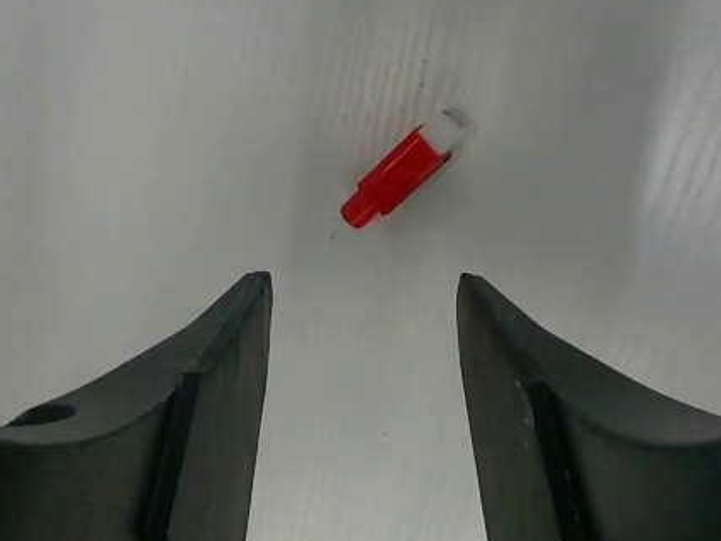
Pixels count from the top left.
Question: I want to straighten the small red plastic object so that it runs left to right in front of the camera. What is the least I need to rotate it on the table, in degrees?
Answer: 45 degrees

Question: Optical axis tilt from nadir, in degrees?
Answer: 28 degrees

